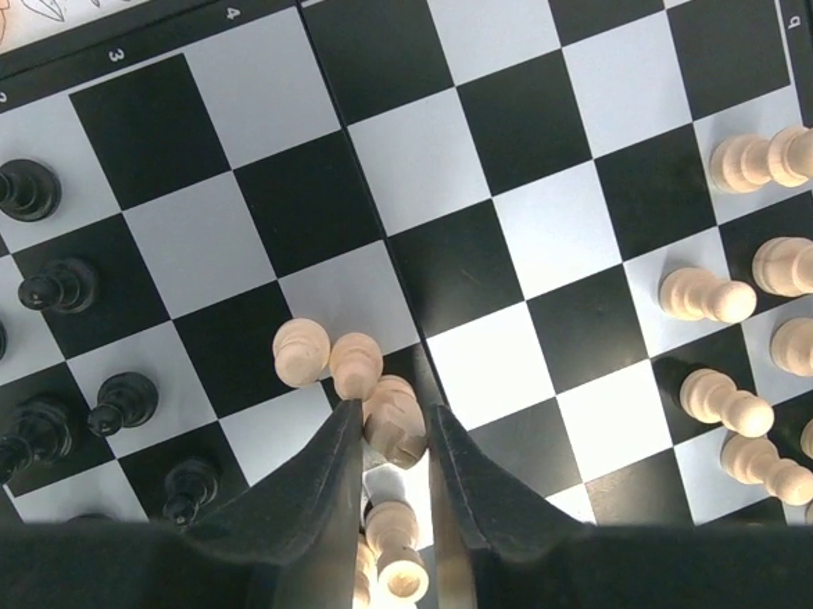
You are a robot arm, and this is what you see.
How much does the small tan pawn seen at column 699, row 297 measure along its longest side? At full length, the small tan pawn seen at column 699, row 297 measures close to 2.7cm.
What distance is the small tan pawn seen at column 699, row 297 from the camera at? Along the camera's viewing axis, the small tan pawn seen at column 699, row 297 is 16.5cm out.
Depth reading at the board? The camera is separated from the board by 16.5cm.
